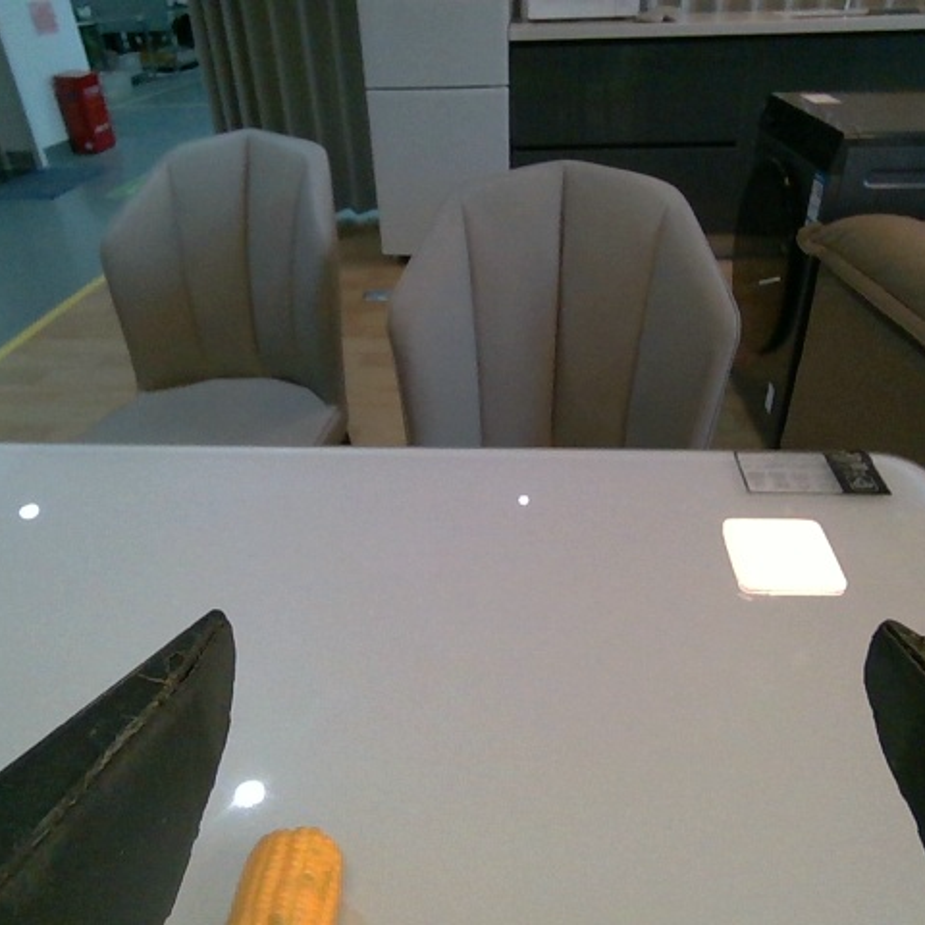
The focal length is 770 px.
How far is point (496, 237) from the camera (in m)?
0.996
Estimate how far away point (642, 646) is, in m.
0.583
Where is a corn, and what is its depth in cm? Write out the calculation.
Pixel: (288, 877)
Endpoints: (241, 875), (342, 875)
Apparent span = 342 - 241 = 101 px
True span ≈ 4.9 cm
Distance = focal length · true span / apparent span = 770 · 4.9 / 101 = 37.4 cm
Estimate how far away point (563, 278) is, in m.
1.005
